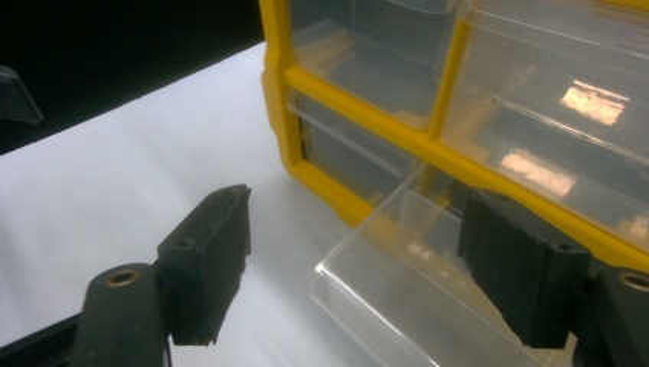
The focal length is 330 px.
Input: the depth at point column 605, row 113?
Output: 12.3 cm
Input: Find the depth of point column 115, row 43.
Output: 39.4 cm
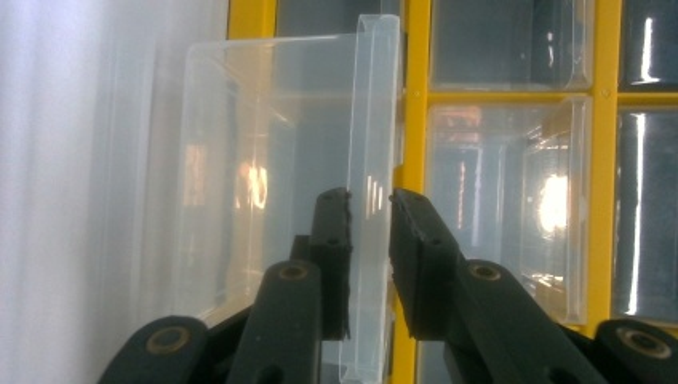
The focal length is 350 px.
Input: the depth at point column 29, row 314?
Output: 10.6 cm
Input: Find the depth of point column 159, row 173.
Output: 15.9 cm
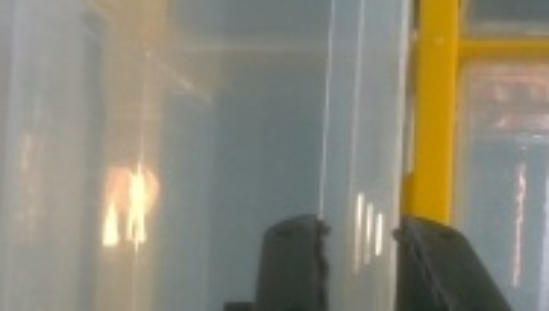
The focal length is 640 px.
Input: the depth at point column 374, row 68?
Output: 9.8 cm
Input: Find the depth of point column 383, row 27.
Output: 9.8 cm
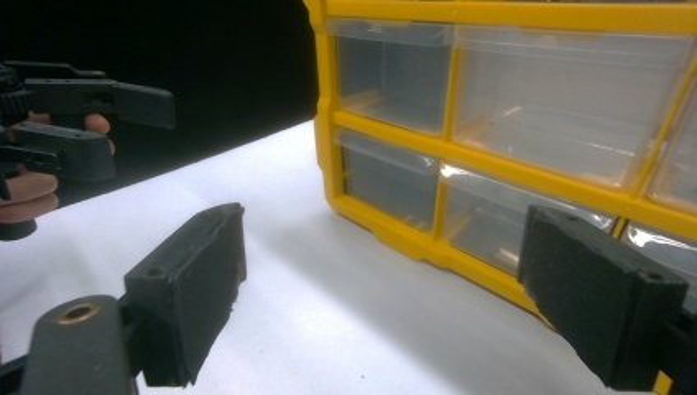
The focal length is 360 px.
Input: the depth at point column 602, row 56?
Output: 17.7 cm
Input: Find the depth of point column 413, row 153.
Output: 29.6 cm
